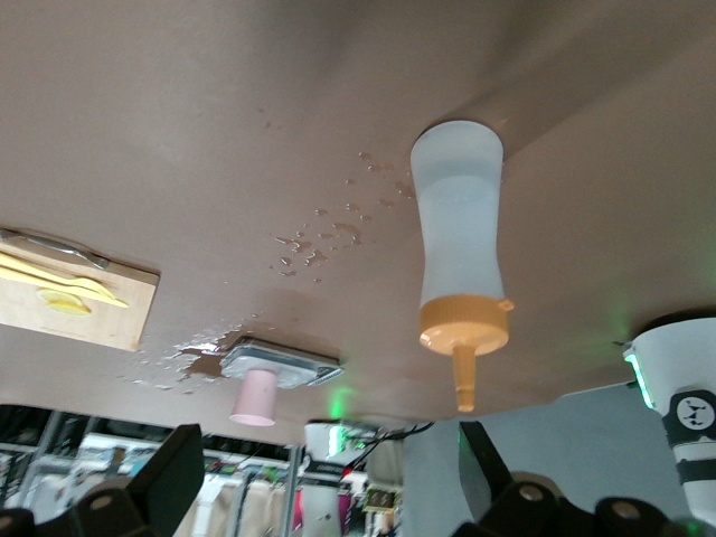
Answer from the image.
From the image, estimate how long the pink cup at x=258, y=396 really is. Around 0.093 meters
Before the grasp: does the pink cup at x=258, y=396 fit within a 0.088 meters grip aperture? Yes
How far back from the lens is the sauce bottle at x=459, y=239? Around 0.285 meters
